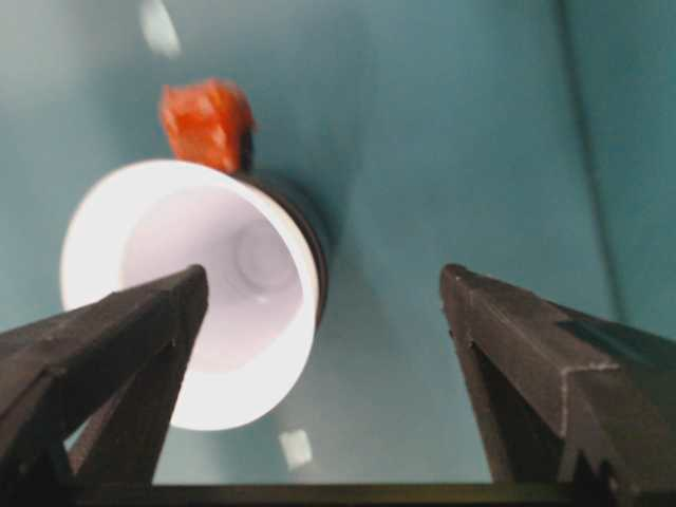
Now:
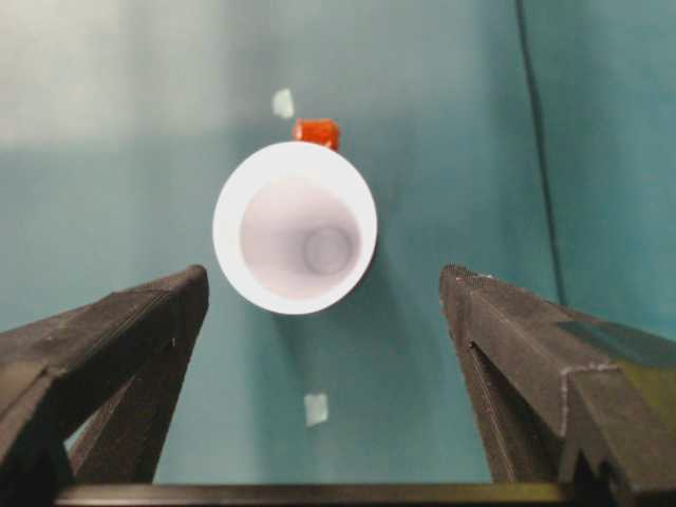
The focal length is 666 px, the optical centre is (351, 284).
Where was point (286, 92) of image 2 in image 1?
[162, 12]
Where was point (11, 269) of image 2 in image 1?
out of view
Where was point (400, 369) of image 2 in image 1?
[396, 383]
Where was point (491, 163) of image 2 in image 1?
[489, 70]
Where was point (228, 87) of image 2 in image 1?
[71, 17]
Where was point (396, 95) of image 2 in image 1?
out of view
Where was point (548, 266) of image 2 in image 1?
[586, 214]
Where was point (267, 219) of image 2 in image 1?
[161, 253]
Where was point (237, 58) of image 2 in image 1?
out of view
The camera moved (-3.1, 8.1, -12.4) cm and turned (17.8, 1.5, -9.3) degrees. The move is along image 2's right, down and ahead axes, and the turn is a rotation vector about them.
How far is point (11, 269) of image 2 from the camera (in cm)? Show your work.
Match in image 1: out of view, so can't triangulate
Depth by eye ~ 38.9 cm
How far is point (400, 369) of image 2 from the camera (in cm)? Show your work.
Match in image 1: (396, 383)
Lens distortion: small
Without the rotation = (396, 383) rotated by (-17.8, -1.5, 9.3) degrees = (346, 617)
Shift in y = 617 - 369 = 248 px
Pixels from centre = 617 - 284 = 333 px
Depth = (focal length * move down - pixels from centre * move ahead) / shift = (666 * 8.1 - 333 * (-12.4)) / 248 = (5394.6 - (-4129.2)) / 248 = 9523.8 / 248 = 38.4 cm
